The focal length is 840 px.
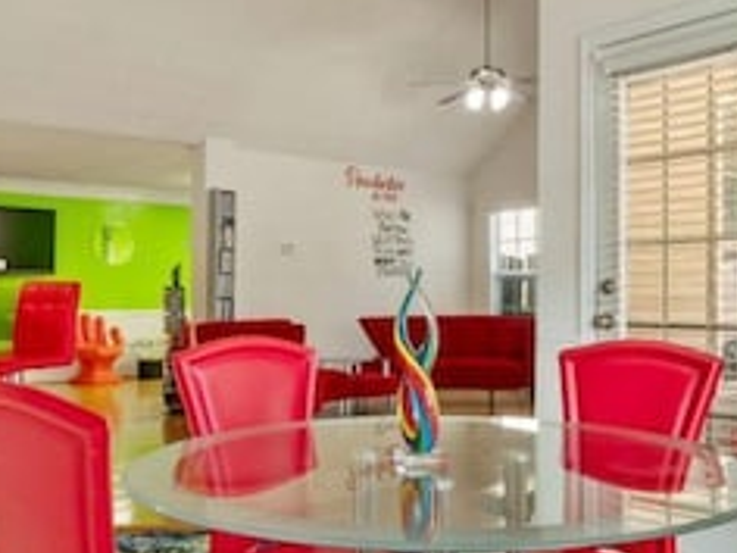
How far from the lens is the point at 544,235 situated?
3.85m

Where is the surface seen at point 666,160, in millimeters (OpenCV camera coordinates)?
(1232, -474, 3449)

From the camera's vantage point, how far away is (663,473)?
160 cm

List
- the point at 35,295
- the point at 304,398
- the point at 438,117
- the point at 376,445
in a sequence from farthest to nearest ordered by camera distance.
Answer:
the point at 438,117
the point at 35,295
the point at 304,398
the point at 376,445

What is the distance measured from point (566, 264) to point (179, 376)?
6.93 ft

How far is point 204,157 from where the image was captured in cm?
801

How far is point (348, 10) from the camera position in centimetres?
707

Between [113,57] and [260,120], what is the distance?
5.43 ft

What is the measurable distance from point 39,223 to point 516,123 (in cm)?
595

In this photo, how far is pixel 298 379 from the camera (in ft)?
7.94

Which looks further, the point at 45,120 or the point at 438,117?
the point at 438,117

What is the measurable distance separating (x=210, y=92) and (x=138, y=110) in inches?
25.4

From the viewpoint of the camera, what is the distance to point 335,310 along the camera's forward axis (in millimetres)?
9116

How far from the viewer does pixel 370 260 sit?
9.37 metres

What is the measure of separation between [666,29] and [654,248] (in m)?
0.89

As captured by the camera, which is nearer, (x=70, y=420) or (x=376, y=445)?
(x=70, y=420)

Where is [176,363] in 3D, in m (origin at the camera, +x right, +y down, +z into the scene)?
(-0.50, 0.23, 2.17)

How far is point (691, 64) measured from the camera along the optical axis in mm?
3365

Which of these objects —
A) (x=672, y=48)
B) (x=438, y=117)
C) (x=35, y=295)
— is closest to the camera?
(x=672, y=48)

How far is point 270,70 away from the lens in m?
7.45

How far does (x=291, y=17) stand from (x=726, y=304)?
478 cm

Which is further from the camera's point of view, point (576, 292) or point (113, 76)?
point (113, 76)

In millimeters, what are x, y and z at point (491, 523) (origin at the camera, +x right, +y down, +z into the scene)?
(183, 365, 1223)
